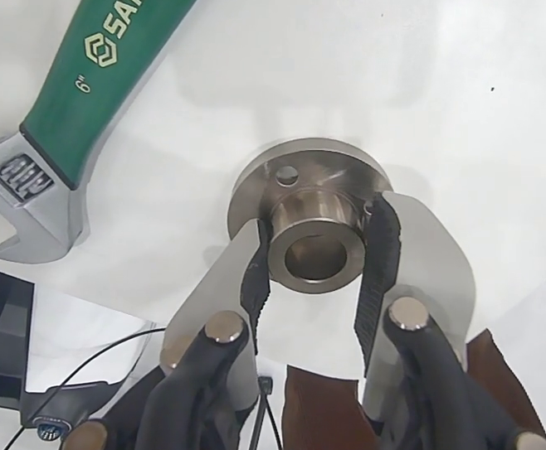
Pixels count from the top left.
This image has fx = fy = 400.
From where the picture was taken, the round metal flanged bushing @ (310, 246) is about 0.12 meters away.
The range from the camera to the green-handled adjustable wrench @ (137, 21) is 0.09 meters.
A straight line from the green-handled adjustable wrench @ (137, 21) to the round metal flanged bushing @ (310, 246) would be 0.07 meters long.
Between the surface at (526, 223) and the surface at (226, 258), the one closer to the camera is the surface at (226, 258).
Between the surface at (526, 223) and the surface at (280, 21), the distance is 0.11 meters.
